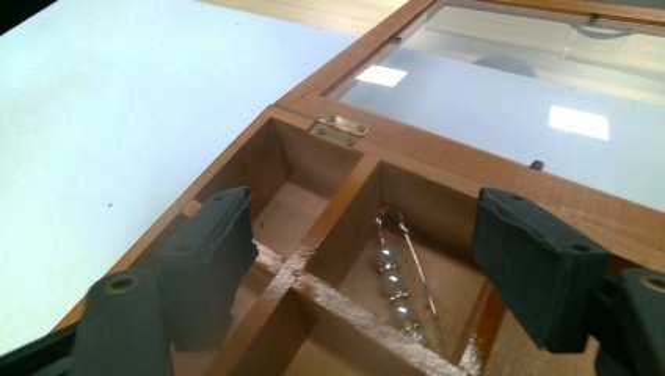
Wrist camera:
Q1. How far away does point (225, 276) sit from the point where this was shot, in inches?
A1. 3.0 in from the camera.

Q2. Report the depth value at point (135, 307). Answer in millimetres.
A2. 59 mm from the camera.

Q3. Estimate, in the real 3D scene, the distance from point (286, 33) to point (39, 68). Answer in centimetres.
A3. It's about 27.1 cm.

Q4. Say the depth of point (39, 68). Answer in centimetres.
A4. Around 35.5 cm.

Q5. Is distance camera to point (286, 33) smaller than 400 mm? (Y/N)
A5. Y

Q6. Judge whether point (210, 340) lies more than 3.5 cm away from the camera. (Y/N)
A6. Y

